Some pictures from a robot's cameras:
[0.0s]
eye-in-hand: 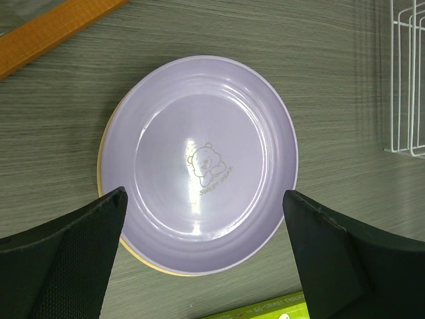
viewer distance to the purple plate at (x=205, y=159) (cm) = 25.4
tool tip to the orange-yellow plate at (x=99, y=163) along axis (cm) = 4.2
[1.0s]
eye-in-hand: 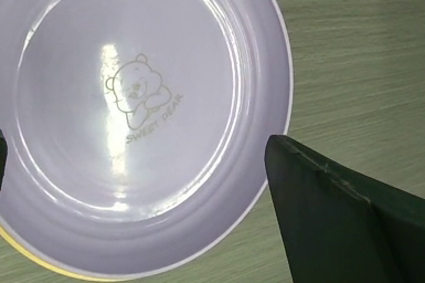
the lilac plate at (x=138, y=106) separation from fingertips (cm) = 10.0
